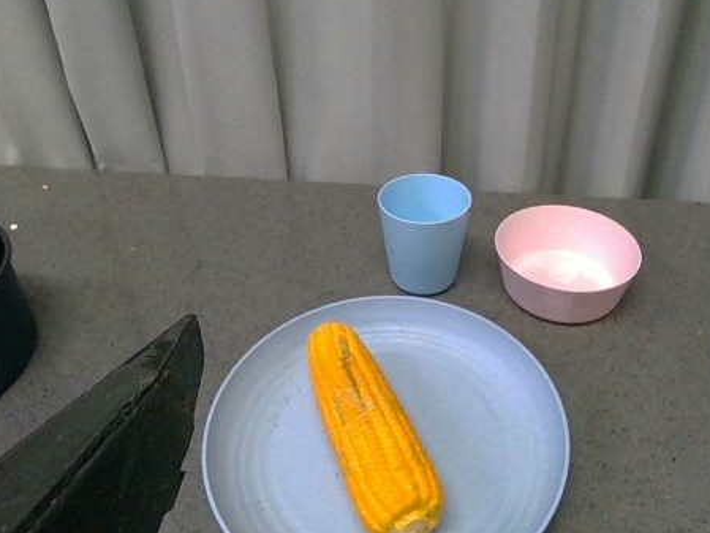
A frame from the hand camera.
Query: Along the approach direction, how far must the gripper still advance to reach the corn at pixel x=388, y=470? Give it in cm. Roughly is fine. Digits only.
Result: 14
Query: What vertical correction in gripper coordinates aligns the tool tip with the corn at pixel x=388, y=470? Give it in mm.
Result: down 229
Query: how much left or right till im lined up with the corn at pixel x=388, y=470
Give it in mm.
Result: left 14
